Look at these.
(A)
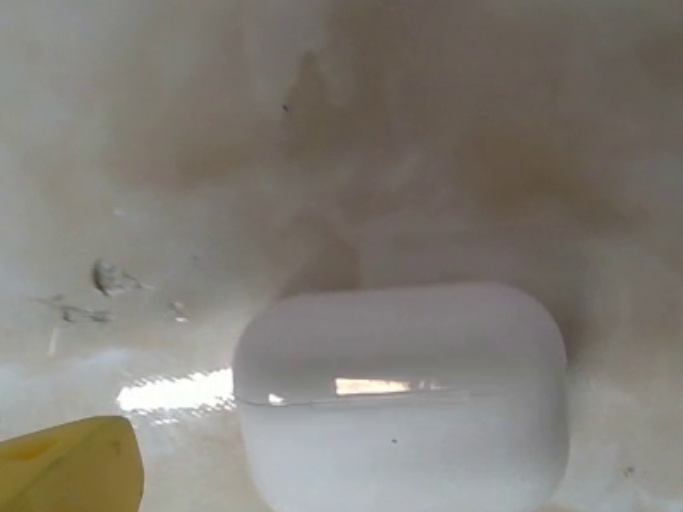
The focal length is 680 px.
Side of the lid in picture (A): right.
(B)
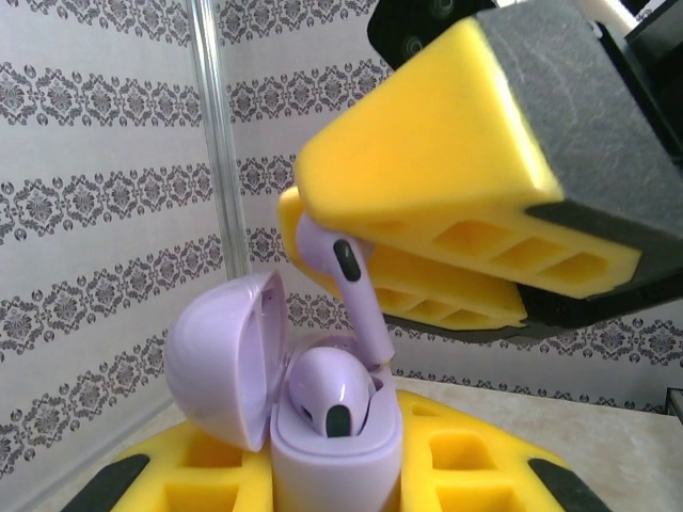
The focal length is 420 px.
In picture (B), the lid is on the left.
